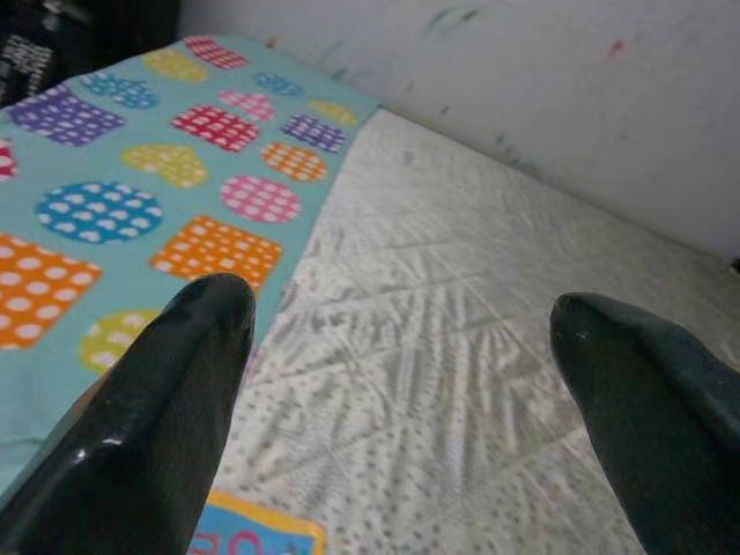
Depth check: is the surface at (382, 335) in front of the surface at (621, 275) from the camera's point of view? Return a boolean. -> true
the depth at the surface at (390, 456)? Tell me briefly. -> The surface at (390, 456) appears at a camera distance of 475 millimeters.
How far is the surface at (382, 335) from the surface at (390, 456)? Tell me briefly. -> The real-world distance between the surface at (382, 335) and the surface at (390, 456) is approximately 171 millimeters.
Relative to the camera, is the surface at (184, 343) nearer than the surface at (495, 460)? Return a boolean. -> true
